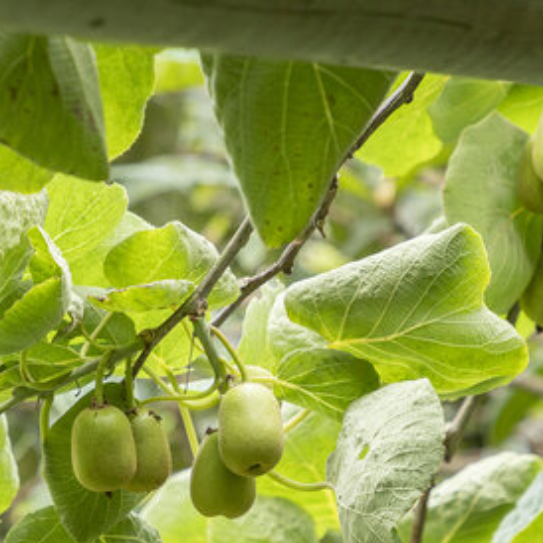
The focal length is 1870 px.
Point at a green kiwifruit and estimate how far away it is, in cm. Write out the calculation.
Pixel: (250, 429)
Opposite edges: (246, 383), (254, 474)
Apparent span = sqrt((254 - 246)^2 + (474 - 383)^2) = 91 px
True span: about 5.6 cm
Depth = focal length * true span / apparent span = 1870 * 5.6 / 91 = 115.1 cm
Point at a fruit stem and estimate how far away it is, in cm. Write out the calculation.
Pixel: (211, 351)
Opposite edges: (197, 318), (224, 391)
Apparent span = sqrt((224 - 197)^2 + (391 - 318)^2) = 78 px
True span: about 5.0 cm
Depth = focal length * true span / apparent span = 1870 * 5.0 / 78 = 119.9 cm
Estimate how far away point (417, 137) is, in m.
1.669
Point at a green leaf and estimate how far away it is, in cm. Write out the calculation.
Pixel: (417, 314)
Opposite edges: (292, 286), (524, 341)
Apparent span = sqrt((524 - 292)^2 + (341 - 286)^2) = 238 px
True span: about 16.0 cm
Depth = focal length * true span / apparent span = 1870 * 16.0 / 238 = 125.7 cm
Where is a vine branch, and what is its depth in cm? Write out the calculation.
Pixel: (325, 201)
Opposite edges: (218, 325), (419, 72)
Apparent span = sqrt((419 - 218)^2 + (325 - 72)^2) = 323 px
True span: about 23.1 cm
Depth = focal length * true span / apparent span = 1870 * 23.1 / 323 = 133.7 cm
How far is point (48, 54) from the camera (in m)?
0.963
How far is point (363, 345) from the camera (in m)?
1.278
